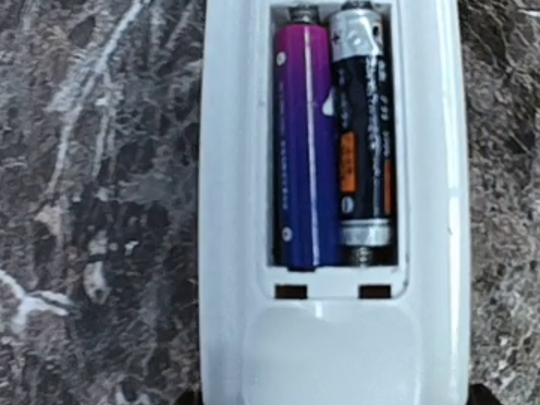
Operator: Length of the dark battery at (364, 133)?
[A] 2.5 cm [B] 4.6 cm [C] 1.4 cm
Robot: B
Operator: How far away from the viewer does the purple battery at (304, 148) sit?
[A] 8.7 cm [B] 18.2 cm
Robot: A
Operator: Length of the straight line joining the purple battery at (304, 148) and the remote control at (332, 380)?
[A] 3.9 cm [B] 30.4 cm [C] 15.4 cm [D] 7.8 cm
Robot: A
